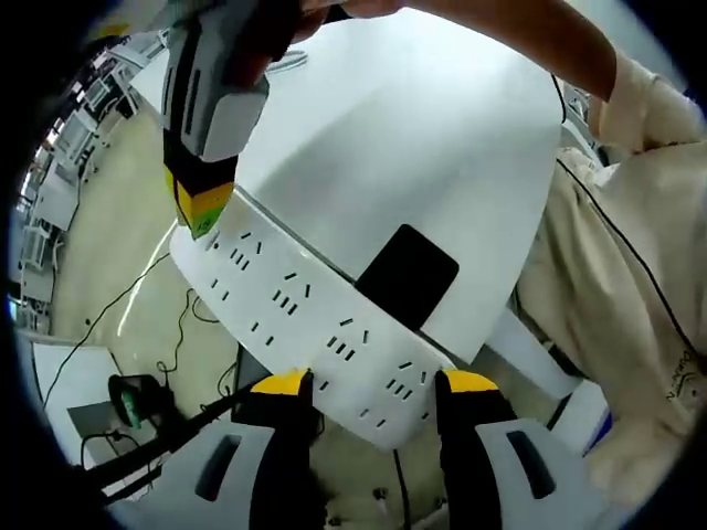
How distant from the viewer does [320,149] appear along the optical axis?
16.6 cm

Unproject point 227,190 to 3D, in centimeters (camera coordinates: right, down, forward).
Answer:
(-7.1, -3.7, 9.5)

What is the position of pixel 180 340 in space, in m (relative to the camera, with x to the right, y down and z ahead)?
(-0.906, 0.364, 0.789)

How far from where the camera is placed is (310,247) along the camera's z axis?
14.9cm

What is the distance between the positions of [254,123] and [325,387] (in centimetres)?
13.7

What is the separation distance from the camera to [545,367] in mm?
239

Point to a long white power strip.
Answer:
[298,304]

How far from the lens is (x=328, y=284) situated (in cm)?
13.0

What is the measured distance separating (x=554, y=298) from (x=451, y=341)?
23.9cm

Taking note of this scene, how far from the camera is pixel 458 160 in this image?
0.173 m

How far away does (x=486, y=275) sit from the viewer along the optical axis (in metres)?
0.152

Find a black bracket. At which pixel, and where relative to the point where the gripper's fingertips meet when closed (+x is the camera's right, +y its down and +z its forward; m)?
(405, 276), offset (0.026, -0.043, 0.022)

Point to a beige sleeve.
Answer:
(650,115)

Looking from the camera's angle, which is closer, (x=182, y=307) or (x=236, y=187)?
(x=236, y=187)

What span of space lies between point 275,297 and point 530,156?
0.897ft

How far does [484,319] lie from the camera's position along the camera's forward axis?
0.478ft

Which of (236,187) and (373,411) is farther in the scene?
(236,187)

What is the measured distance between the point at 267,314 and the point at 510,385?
32.0 cm

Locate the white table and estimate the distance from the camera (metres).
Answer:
(431, 134), 0.177 metres

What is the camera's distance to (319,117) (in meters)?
0.175

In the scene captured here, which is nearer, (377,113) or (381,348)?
(381,348)
